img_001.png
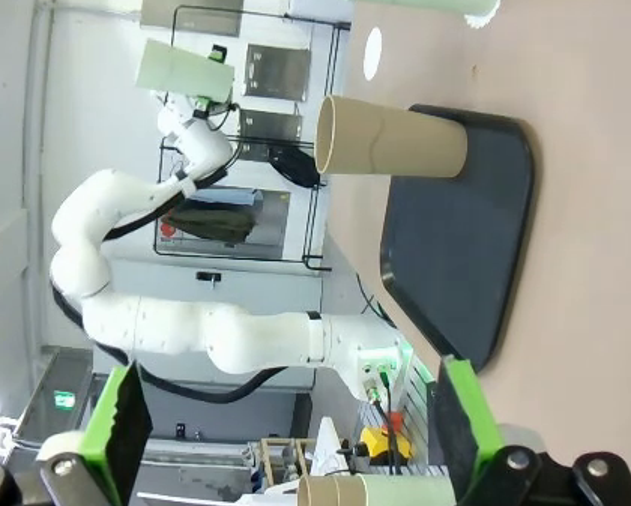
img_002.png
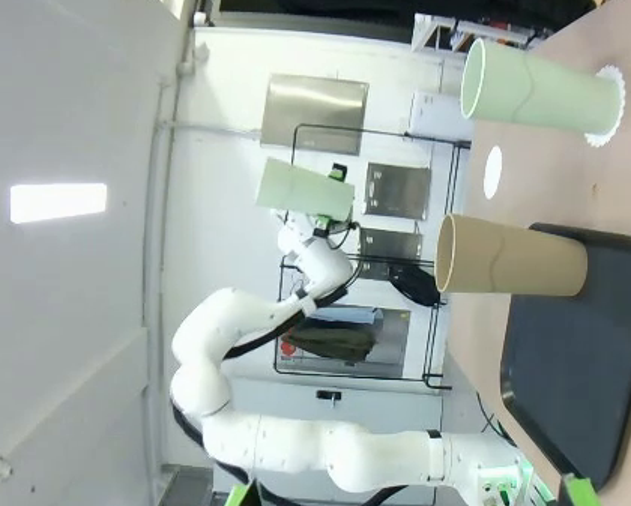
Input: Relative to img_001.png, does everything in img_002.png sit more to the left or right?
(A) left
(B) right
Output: B
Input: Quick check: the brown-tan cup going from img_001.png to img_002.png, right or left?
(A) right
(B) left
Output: A
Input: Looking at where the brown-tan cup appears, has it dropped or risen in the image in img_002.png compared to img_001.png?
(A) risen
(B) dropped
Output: B
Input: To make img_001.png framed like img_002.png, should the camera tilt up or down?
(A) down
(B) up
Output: B
